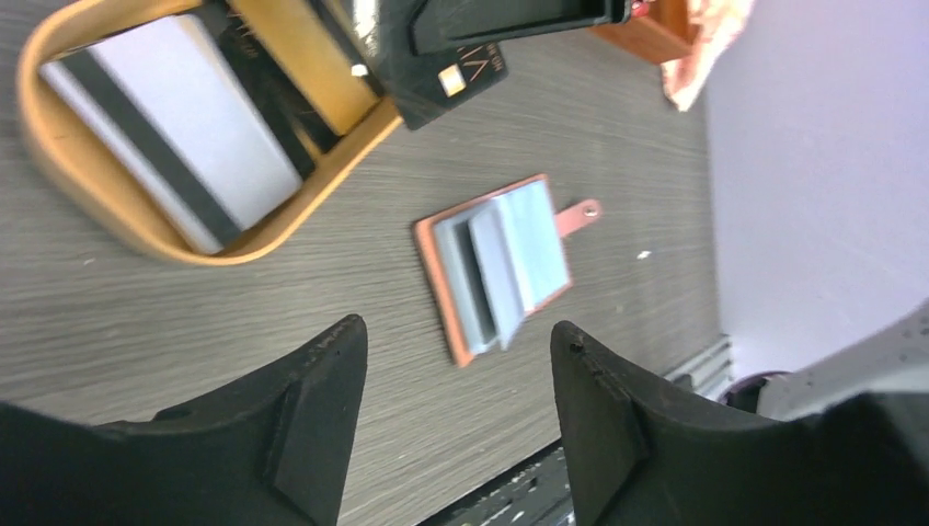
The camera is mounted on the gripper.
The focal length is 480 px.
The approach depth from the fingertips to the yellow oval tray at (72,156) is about 5.9 centimeters.
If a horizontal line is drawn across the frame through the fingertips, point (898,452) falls below it.
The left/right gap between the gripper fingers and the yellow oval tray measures 14.1 centimeters left.
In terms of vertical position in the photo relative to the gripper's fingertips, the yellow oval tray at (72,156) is further up.
